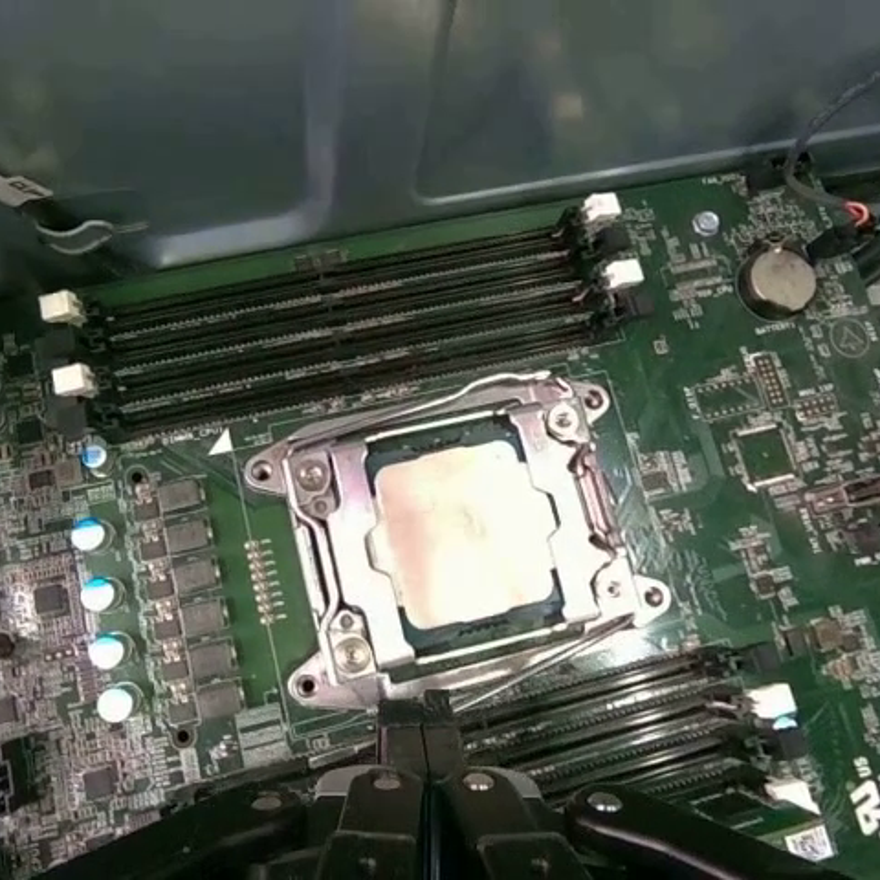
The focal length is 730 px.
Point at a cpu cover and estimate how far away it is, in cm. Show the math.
Pixel: (341, 552)
Edge pixels: (304, 579), (607, 499)
Apparent span = √((607 − 304)² + (579 − 499)²) = 313 px
Actual span ≈ 8.2 cm
Distance from the camera = focal length × actual span ÷ apparent span = 730 × 8.2 ÷ 313 = 19.1 cm
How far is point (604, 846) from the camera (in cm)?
10.2
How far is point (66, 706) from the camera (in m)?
0.176
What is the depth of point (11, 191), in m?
0.160
